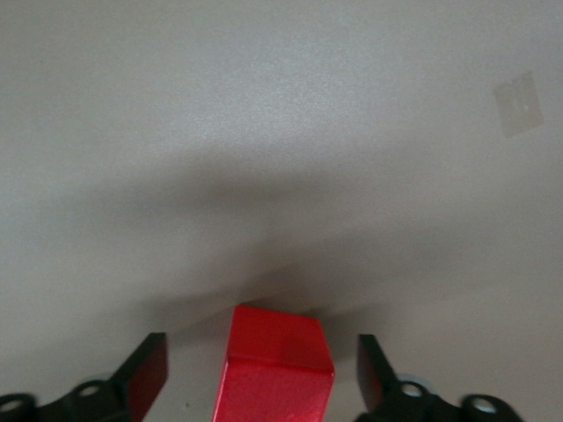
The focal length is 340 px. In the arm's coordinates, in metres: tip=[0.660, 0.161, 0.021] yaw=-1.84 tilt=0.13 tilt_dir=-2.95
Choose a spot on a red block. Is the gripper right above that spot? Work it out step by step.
Red block: pixel (275, 366)
Spot straight below the gripper: (262, 343)
Gap right in the image ≈ 0.005 m
Gap up in the image ≈ 0.000 m
Image right, in the arm's axes = (cos(yaw), sin(yaw)) = (cos(-1.84), sin(-1.84)) = (-0.266, -0.964)
Image up, in the arm's axes = (-sin(yaw), cos(yaw)) = (0.964, -0.266)
Move = gap right · image right + gap up · image up = 0.005 · (-0.266, -0.964) + 0.000 · (0.964, -0.266) = (-0.001, -0.005) m
New position = tip + move = (0.660, 0.161) + (-0.001, -0.005) = (0.659, 0.156) m
Distance to move = √((-0.001)² + (-0.005)²) = 0.005 m
Lined up (within 0.02 m)? 0.005 < 0.02, so yes
